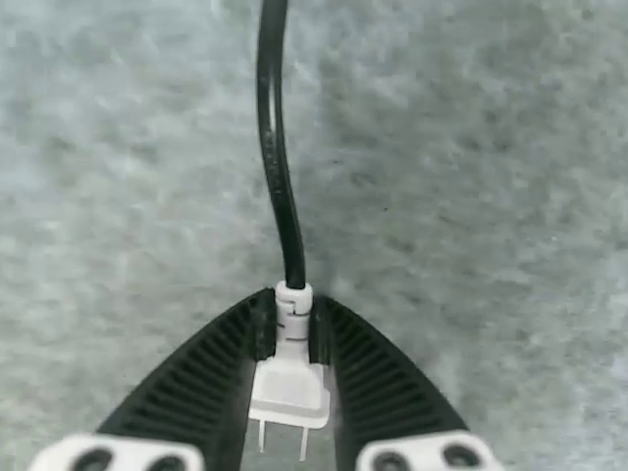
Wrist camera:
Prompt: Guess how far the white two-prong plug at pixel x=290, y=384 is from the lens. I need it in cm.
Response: 12.4 cm

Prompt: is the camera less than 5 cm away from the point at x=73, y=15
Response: nope

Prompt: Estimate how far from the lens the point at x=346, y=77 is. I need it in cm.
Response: 12.0 cm

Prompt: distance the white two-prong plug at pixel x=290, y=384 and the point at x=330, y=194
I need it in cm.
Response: 5.5 cm

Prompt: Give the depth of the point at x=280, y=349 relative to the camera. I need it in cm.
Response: 12.2 cm

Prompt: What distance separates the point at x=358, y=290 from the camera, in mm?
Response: 138 mm

